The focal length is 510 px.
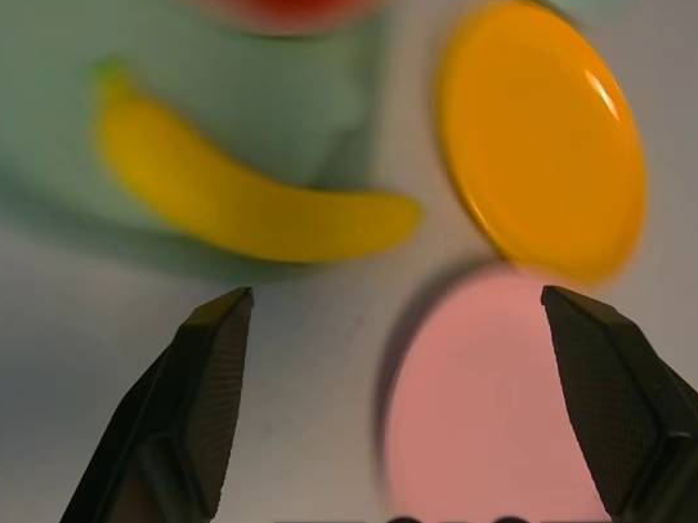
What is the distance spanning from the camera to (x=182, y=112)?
229 millimetres

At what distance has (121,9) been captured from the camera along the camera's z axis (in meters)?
0.223

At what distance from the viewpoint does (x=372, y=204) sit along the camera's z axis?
0.259m

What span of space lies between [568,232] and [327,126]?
17.3cm

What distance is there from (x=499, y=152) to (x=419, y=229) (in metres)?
0.079

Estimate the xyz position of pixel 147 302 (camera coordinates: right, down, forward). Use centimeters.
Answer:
(-8.3, 1.7, 21.0)

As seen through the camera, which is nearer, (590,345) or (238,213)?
(590,345)

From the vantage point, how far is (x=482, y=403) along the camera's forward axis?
0.272 metres

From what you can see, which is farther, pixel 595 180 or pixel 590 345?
pixel 595 180

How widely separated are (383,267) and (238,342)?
0.516 feet

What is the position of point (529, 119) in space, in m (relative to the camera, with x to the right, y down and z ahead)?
(0.118, -0.093, 0.331)

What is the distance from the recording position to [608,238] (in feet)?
1.115

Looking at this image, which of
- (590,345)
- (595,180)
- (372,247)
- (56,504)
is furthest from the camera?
(595,180)

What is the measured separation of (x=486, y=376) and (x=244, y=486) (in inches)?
5.48

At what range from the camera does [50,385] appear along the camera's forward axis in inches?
7.45

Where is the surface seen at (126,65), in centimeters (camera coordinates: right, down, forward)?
(-9.6, -8.5, 22.1)

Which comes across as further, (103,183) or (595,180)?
(595,180)

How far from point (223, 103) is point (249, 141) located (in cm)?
2.0

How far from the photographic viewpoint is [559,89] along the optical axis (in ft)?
1.134

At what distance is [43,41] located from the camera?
0.207 m

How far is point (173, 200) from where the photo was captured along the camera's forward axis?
0.215 metres

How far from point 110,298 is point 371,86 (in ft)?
0.569

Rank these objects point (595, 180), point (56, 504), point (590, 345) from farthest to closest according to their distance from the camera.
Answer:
point (595, 180) → point (56, 504) → point (590, 345)
